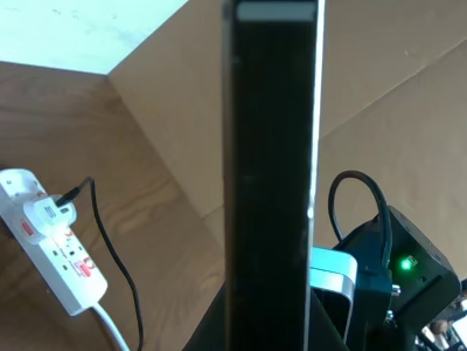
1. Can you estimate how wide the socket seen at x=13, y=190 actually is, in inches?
2.1 in
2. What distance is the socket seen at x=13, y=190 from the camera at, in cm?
46.7 cm
